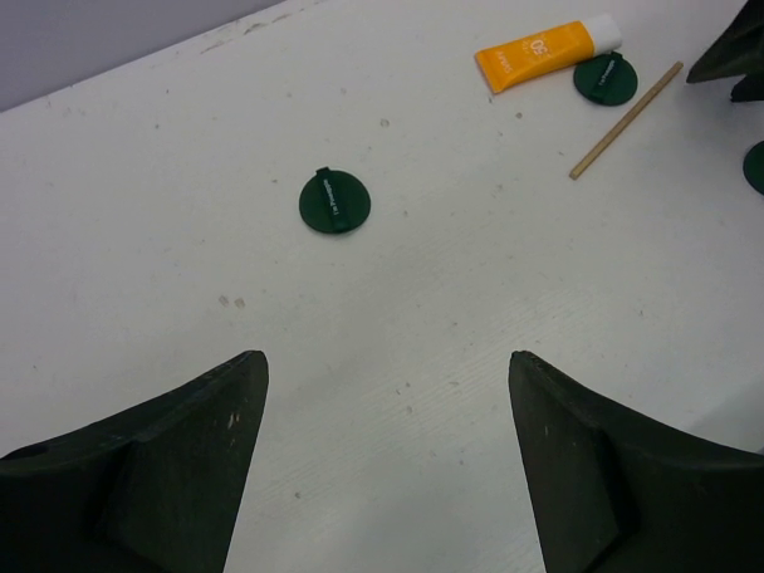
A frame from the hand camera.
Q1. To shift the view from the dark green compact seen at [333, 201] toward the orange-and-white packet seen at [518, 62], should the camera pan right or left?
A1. Right

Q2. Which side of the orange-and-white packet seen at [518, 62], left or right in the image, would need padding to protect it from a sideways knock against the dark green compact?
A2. Left

